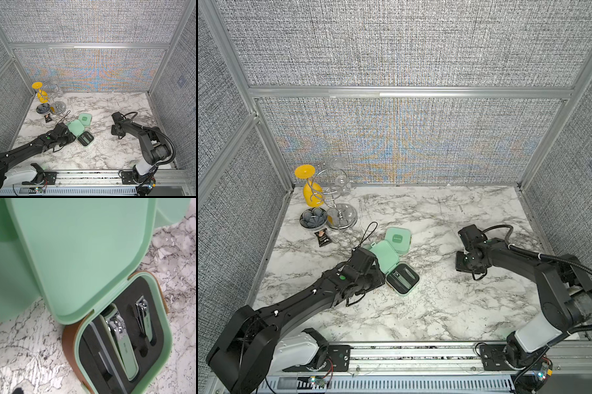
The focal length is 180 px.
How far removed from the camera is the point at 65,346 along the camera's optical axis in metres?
0.141

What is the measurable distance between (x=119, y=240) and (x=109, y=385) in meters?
0.118

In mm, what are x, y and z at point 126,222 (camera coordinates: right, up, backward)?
(18, 46, -127)

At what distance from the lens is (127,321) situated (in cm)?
17.3

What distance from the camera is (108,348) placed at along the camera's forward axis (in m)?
0.161

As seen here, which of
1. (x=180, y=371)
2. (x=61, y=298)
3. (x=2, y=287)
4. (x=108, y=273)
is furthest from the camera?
(x=180, y=371)

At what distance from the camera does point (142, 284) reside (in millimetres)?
179

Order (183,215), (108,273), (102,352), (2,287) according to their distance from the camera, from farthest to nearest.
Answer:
(183,215) > (102,352) > (108,273) > (2,287)

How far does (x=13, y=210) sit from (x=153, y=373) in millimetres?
194

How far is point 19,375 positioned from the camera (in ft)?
0.408

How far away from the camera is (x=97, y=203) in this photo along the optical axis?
0.323ft

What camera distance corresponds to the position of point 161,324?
0.206 metres

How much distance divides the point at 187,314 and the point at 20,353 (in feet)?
0.735

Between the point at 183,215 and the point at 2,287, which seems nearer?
the point at 2,287

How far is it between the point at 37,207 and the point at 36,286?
0.041 meters

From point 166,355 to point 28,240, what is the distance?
0.622 ft

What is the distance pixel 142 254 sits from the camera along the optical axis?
15.5 cm

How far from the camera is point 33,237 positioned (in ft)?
0.247

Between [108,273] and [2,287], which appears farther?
[108,273]

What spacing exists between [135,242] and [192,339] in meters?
0.193

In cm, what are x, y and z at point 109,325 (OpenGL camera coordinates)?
(0.8, -2.3, -15.7)

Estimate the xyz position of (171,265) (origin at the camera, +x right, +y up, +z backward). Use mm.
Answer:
(81, 33, -229)

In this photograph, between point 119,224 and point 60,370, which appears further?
point 60,370
